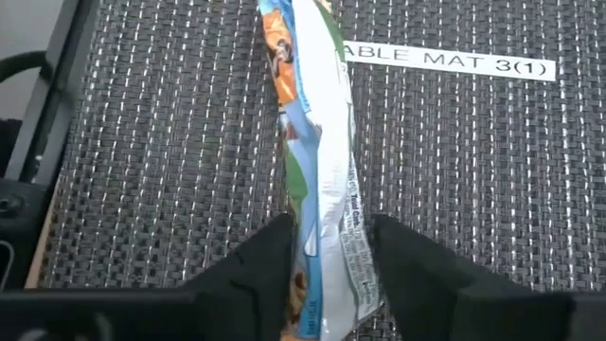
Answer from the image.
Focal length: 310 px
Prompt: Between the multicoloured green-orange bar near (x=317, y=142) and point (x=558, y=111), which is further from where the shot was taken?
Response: Point (x=558, y=111)

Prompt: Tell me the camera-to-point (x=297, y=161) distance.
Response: Roughly 9.6 cm

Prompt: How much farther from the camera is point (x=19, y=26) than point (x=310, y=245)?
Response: Roughly 3.8 cm

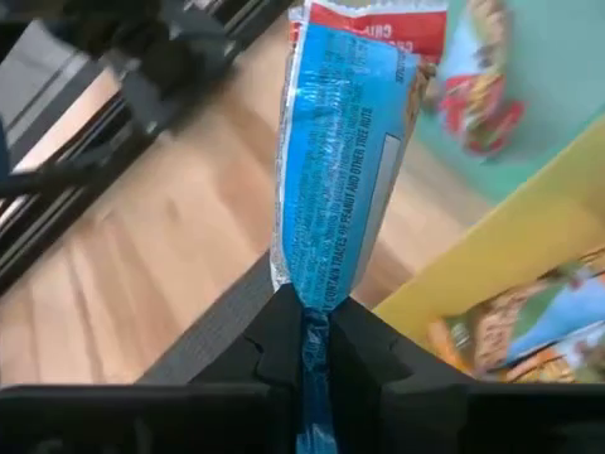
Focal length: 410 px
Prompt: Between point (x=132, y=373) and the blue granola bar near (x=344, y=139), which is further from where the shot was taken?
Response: Point (x=132, y=373)

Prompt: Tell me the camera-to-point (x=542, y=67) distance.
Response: Roughly 27.5 cm

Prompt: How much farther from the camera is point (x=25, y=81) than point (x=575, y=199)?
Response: Roughly 198.6 cm

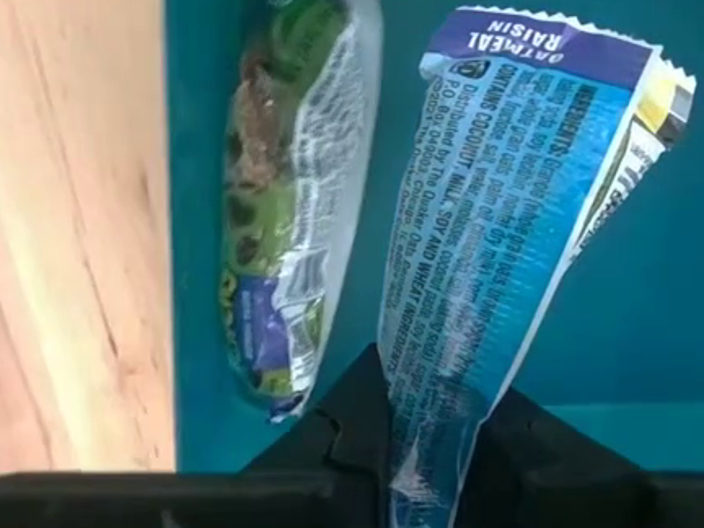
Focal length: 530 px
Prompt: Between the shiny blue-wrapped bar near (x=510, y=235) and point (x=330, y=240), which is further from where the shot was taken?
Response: Point (x=330, y=240)

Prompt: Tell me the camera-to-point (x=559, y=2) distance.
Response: Roughly 15.9 cm

